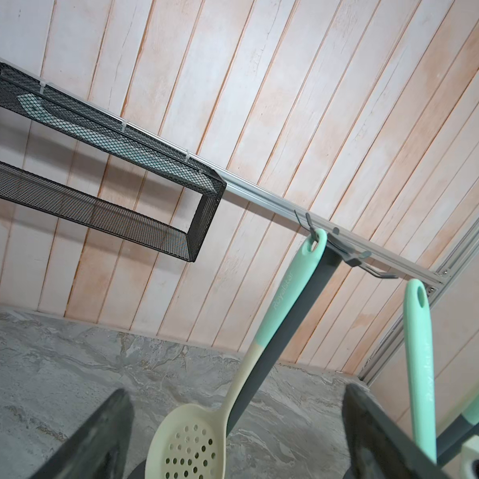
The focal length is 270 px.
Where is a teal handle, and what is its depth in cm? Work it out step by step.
Location: (307, 258)
Endpoints: (258, 344), (322, 230)
Size in the image = √((322 − 258)² + (344 − 230)²) = 131 px
Actual size ≈ 10.8 cm
Depth = focal length × actual size ÷ size in the image = 270 × 10.8 ÷ 131 = 22.3 cm
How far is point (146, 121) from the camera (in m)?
0.461
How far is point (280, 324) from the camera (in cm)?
23.0
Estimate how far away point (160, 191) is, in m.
0.515
